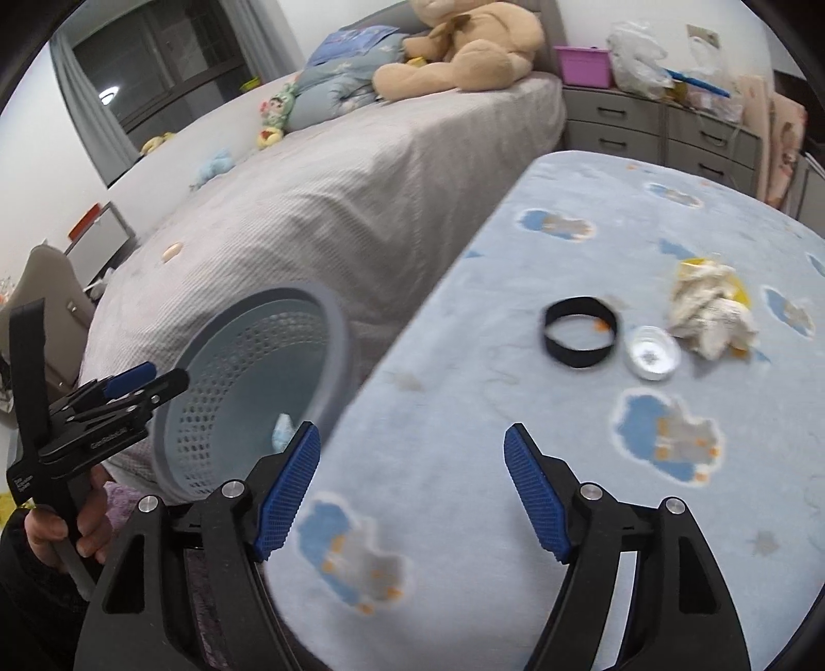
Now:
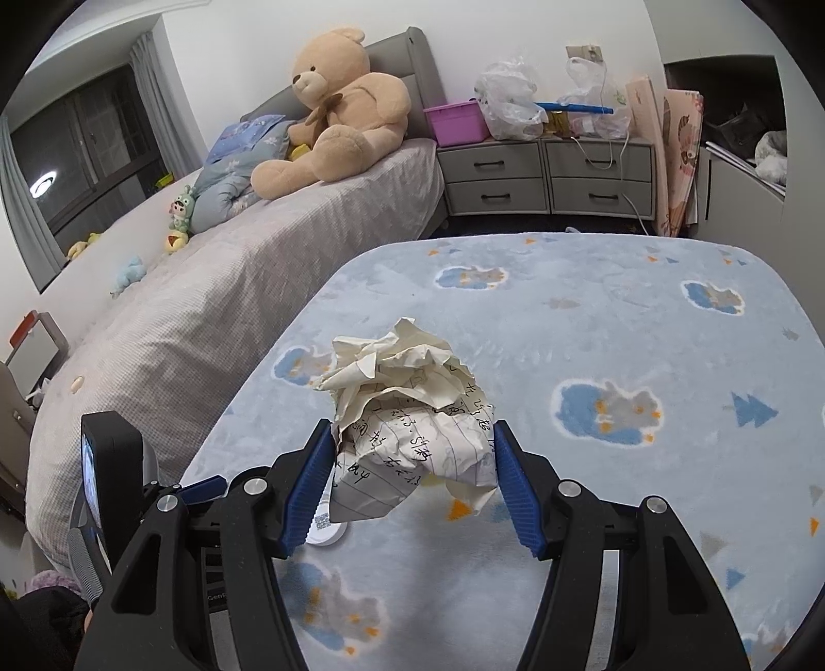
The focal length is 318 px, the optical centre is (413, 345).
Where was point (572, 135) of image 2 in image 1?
[691, 106]
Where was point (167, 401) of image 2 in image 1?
[315, 262]
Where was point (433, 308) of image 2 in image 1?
[659, 208]
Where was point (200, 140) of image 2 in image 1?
[295, 47]
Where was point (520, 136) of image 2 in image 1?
[645, 93]
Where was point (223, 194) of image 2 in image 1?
[333, 92]
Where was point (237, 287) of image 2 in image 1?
[405, 159]
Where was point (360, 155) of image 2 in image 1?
[507, 72]
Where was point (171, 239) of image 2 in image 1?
[265, 134]
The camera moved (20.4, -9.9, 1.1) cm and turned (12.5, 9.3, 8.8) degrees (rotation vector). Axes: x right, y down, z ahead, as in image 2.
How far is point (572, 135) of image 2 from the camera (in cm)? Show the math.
In image 1: (691, 106)
Lens distortion: too large to triangulate
Depth ≈ 93.3 cm
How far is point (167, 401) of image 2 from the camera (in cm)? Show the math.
In image 1: (315, 262)
Lens distortion: too large to triangulate
Depth ≈ 43.5 cm
